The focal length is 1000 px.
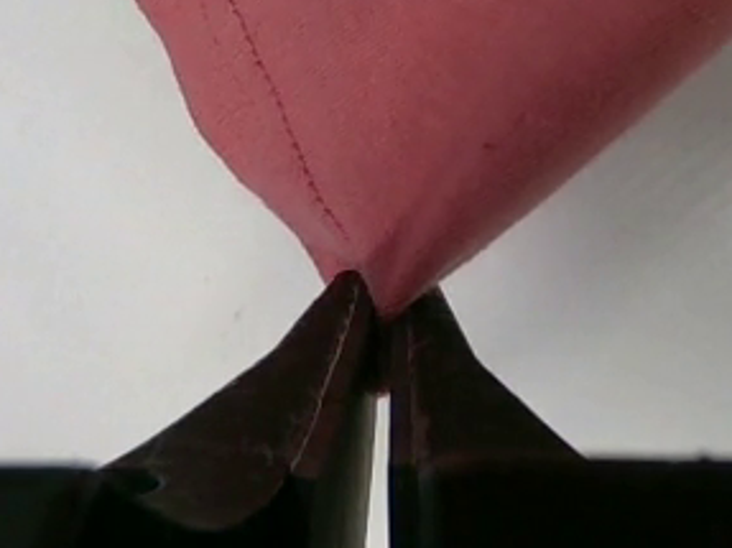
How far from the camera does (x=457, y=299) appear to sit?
0.200 m

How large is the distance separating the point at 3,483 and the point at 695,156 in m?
0.146

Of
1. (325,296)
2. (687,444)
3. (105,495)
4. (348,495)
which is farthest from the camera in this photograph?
(687,444)

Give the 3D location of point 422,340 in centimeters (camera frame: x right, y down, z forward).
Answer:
(0.7, 0.7, 11.5)

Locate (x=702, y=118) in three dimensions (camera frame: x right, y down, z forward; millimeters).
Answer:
(55, -25, 158)

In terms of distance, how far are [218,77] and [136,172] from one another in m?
0.043

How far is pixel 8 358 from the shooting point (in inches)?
10.78

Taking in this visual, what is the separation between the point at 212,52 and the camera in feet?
0.593

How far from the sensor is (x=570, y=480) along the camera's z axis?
0.035 metres

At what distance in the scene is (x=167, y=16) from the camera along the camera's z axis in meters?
0.182

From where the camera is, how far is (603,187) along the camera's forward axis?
0.566 ft

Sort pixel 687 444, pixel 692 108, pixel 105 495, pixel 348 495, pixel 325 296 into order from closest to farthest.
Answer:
pixel 105 495 < pixel 348 495 < pixel 325 296 < pixel 692 108 < pixel 687 444

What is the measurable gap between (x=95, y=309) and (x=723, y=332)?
0.147 meters

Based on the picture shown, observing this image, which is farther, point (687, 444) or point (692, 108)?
point (687, 444)

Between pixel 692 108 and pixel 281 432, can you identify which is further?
pixel 692 108

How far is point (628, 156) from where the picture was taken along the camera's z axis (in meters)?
0.167

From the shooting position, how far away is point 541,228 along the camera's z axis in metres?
0.183

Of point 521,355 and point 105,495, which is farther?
point 521,355

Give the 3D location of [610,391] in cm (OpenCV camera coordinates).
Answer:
(4.9, 2.3, 19.8)

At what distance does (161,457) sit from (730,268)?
0.120 m

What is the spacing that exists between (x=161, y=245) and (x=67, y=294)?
3.7cm

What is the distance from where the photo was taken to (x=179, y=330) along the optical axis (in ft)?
0.784

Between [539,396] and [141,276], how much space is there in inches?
3.74
